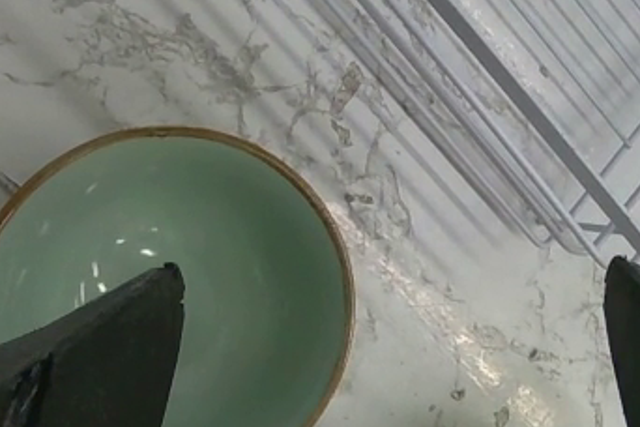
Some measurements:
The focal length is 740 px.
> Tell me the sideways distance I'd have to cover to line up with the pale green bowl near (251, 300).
For the pale green bowl near (251, 300): 5.5 cm to the left.
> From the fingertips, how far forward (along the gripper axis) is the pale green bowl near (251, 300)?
6.7 cm ahead.
